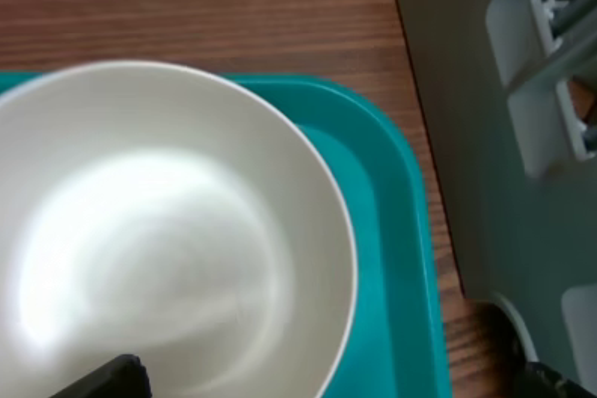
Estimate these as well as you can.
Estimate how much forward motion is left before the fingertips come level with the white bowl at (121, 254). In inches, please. Roughly 2.5 in ahead of the tips.
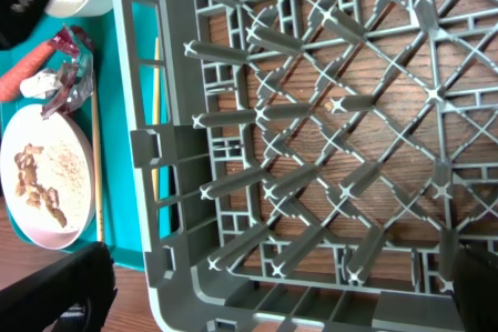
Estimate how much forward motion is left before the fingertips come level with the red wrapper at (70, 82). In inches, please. Roughly 12.5 in ahead of the tips.
